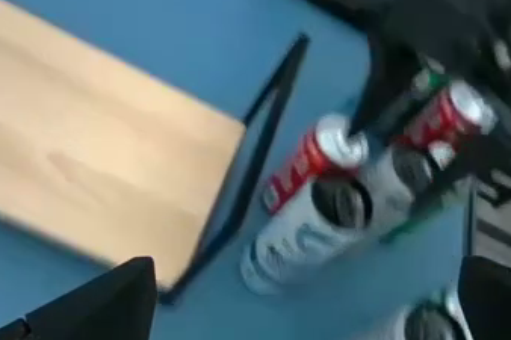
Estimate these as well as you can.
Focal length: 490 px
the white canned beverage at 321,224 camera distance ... 36.9cm
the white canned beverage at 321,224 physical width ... 5.6cm
